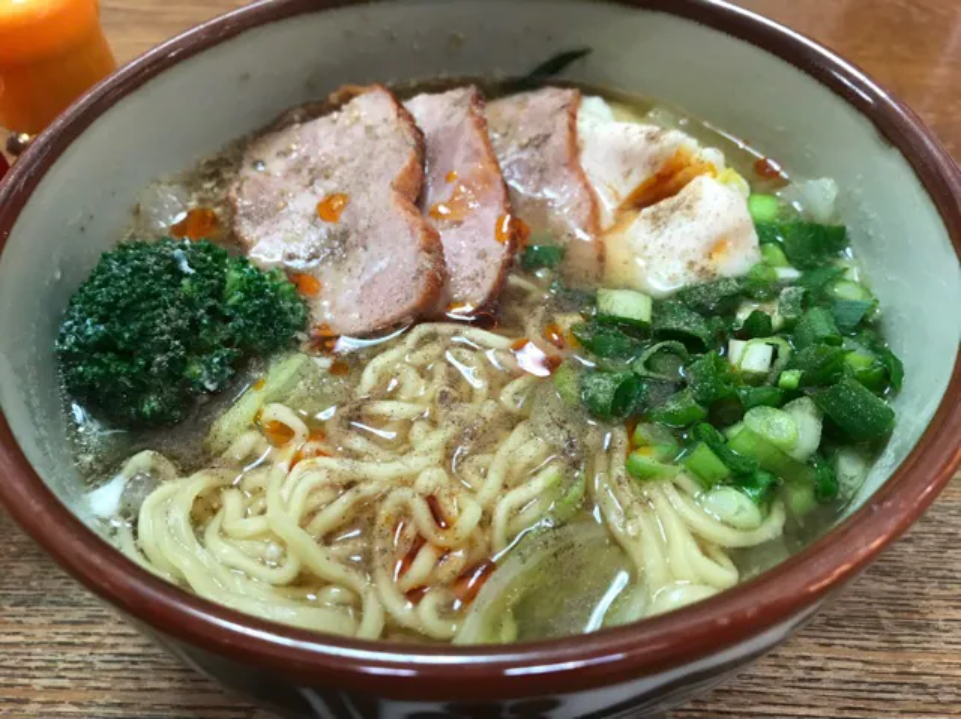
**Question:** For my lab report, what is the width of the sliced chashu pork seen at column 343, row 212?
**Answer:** 0.046 metres

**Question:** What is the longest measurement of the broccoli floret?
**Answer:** 0.046 metres

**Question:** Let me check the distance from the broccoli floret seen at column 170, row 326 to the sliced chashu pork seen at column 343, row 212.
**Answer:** 0.053 metres

